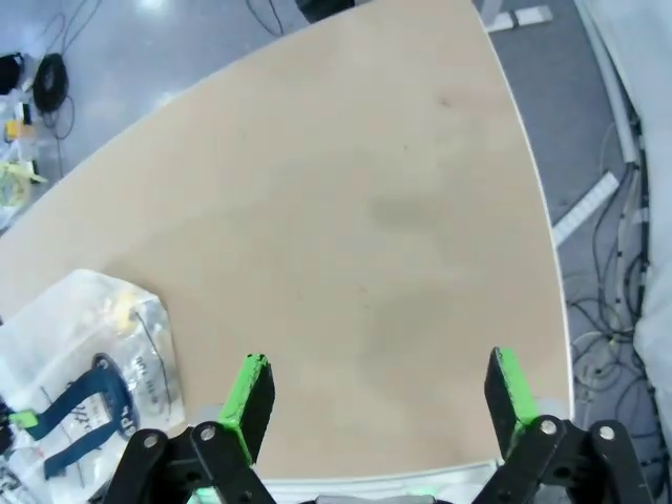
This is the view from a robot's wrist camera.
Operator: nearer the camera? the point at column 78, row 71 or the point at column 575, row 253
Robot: It's the point at column 575, row 253.
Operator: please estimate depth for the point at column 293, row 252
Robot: Roughly 0.445 m from the viewpoint.
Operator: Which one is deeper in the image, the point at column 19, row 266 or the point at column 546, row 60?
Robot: It's the point at column 546, row 60.
